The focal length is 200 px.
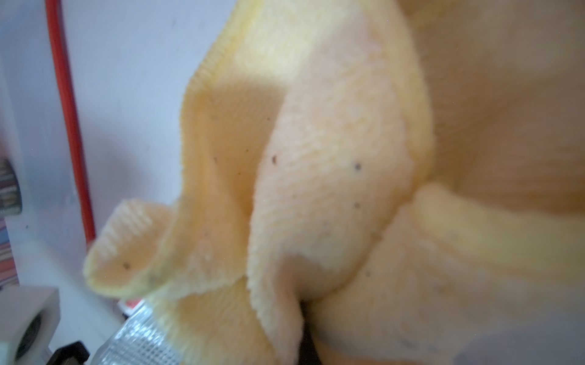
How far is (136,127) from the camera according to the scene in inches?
5.55

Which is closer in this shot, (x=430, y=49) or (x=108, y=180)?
(x=430, y=49)

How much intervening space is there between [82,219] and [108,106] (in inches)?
4.82

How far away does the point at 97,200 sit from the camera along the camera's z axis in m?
0.182

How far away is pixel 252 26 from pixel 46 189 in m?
0.322

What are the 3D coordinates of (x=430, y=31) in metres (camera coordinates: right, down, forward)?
(0.043, -0.042, 0.061)

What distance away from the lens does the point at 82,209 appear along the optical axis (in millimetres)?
195

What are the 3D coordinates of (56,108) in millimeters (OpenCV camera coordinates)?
(-216, -65, 193)

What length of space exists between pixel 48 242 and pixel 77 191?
135 millimetres

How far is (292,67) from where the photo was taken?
6.1 cm

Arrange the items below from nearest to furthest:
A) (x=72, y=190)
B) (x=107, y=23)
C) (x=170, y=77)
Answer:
(x=170, y=77)
(x=107, y=23)
(x=72, y=190)

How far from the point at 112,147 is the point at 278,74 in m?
0.163

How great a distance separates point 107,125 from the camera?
6.21 inches

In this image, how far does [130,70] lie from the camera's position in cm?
13.5

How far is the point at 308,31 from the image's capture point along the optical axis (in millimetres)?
57

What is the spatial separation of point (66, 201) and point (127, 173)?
128 millimetres

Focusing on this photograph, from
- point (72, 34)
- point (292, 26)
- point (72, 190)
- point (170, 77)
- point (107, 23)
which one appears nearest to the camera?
point (292, 26)

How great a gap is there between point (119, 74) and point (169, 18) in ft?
0.195

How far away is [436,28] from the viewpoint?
60mm

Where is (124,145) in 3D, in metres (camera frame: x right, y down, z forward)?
(-0.118, -0.026, 0.151)

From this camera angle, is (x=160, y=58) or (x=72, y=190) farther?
(x=72, y=190)

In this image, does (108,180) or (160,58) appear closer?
(160,58)

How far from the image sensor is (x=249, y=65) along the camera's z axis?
0.066 metres
